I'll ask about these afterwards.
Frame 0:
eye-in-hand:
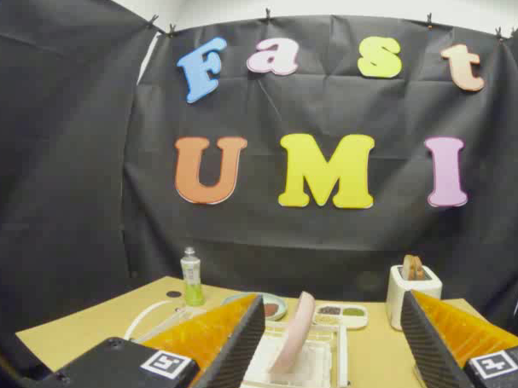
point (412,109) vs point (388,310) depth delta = 23.9 cm
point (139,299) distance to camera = 78.5 cm
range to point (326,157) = 97.8 cm
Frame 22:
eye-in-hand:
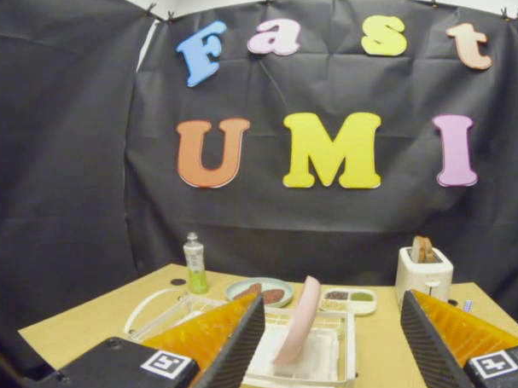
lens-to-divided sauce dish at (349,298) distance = 67.4 cm
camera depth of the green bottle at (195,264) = 80.0 cm
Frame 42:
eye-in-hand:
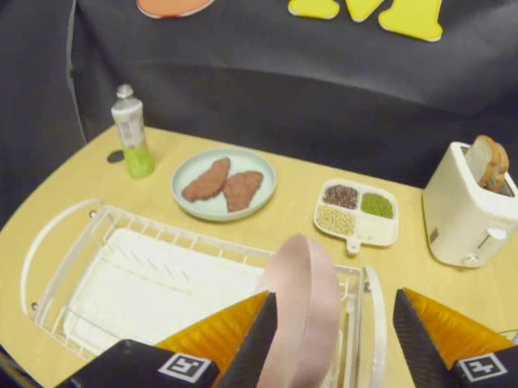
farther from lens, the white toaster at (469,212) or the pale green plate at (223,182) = The pale green plate
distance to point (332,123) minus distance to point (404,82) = 12.5 cm
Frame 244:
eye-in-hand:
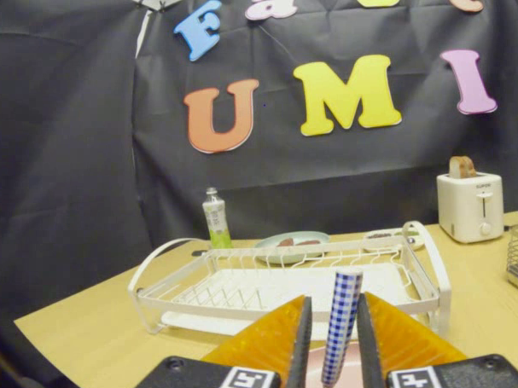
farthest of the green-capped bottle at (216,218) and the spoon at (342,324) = The green-capped bottle
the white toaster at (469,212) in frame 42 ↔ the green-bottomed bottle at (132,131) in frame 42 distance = 61.8 cm
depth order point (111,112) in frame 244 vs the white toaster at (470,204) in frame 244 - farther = Point (111,112) in frame 244
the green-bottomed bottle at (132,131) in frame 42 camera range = 49.6 cm
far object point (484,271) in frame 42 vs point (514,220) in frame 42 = Point (484,271) in frame 42
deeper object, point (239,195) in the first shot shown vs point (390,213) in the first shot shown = Point (239,195) in the first shot shown
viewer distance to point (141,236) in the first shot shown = 111.9 cm
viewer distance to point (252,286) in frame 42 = 37.4 cm
